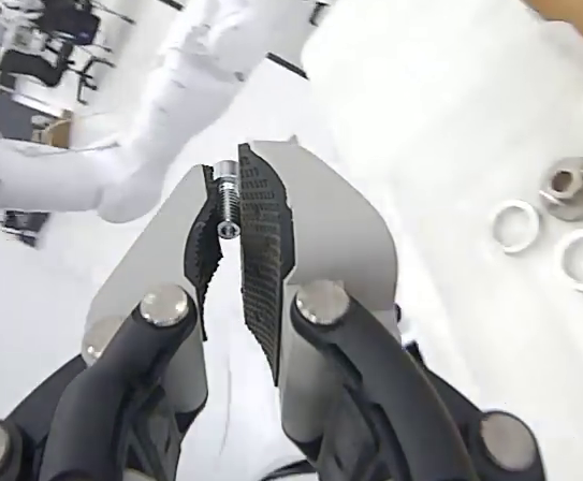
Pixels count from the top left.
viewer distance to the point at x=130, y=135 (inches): 26.4
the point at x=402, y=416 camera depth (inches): 2.9
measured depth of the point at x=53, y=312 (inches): 17.2
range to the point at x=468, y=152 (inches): 21.3
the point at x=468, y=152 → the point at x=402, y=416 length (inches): 20.0
